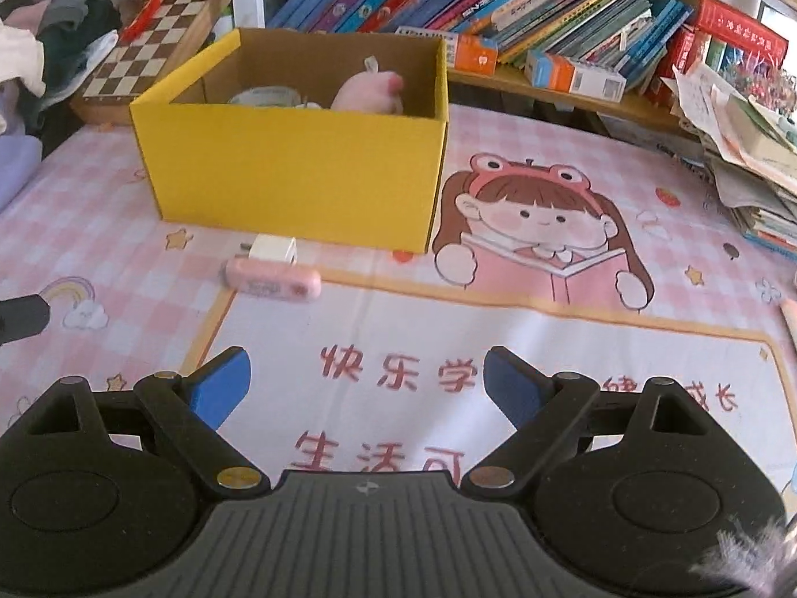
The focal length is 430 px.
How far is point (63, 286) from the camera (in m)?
0.301
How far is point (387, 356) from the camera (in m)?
0.274
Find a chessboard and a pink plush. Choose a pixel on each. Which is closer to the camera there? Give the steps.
Chessboard: at (188, 14), depth ≈ 51.4 cm
Pink plush: at (367, 91), depth ≈ 40.7 cm
Comparison: 40.7 < 51.4
Closer to the camera: pink plush
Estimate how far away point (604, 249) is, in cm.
35.4
